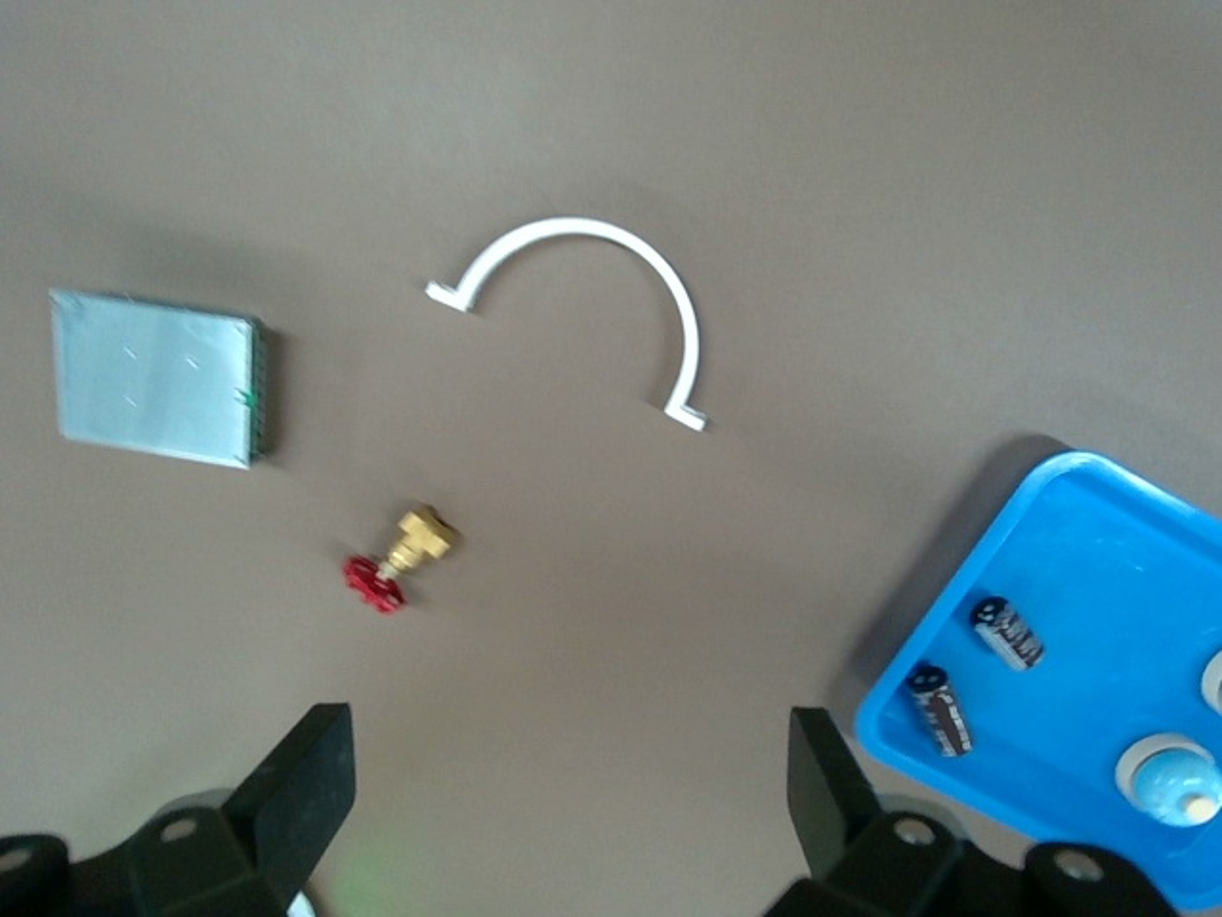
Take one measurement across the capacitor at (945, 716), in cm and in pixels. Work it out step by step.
Real size ≈ 7.2 cm
Edge pixels: (919, 665), (964, 754)
Size in pixels = √((964 - 919)² + (754 - 665)²) = 100 px
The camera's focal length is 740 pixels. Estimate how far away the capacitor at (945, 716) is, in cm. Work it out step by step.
Distance from the camera = focal length × real size / size in pixels = 740 × 7.2 / 100 = 53.3 cm
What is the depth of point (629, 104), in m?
0.46
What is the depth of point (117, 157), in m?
0.48
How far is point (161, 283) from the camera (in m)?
0.50
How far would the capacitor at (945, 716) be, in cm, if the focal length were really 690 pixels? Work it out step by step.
Distance from the camera = focal length × real size / size in pixels = 690 × 7.2 / 100 = 49.7 cm
